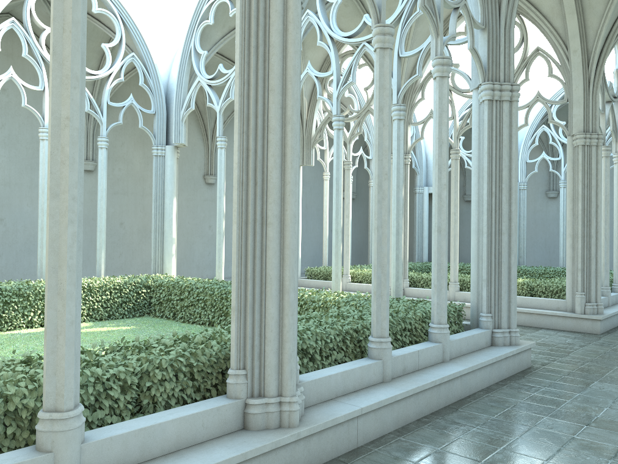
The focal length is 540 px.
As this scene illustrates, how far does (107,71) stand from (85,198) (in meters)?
5.21

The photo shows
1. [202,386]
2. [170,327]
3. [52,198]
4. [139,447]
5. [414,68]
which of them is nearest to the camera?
[52,198]

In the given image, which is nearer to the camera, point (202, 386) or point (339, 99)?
point (202, 386)

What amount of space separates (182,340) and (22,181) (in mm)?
12299

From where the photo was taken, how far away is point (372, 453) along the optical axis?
181 inches

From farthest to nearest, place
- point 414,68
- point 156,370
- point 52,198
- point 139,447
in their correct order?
point 414,68, point 156,370, point 139,447, point 52,198

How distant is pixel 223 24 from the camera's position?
43.4ft

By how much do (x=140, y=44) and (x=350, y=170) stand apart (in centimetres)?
640

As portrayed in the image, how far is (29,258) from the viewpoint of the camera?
15.1 meters

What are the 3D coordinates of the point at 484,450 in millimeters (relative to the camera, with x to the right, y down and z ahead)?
(1524, 1898, 4705)

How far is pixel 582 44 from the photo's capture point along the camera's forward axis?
11030 millimetres

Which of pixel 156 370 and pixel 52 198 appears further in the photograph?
pixel 156 370

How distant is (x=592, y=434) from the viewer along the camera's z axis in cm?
513

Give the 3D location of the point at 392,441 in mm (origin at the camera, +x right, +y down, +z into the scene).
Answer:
(755, 1891, 4906)

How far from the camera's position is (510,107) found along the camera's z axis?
7.73 m

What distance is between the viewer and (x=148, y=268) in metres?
17.9

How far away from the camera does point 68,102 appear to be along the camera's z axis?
315 centimetres

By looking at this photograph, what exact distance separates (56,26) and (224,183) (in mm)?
8885

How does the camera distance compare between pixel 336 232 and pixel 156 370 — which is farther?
pixel 336 232

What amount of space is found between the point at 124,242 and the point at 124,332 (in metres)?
7.94

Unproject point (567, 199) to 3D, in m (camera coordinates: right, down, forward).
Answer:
(5.49, -0.69, 11.50)

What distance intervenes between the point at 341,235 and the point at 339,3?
4196mm

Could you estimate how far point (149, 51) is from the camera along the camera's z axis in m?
13.0
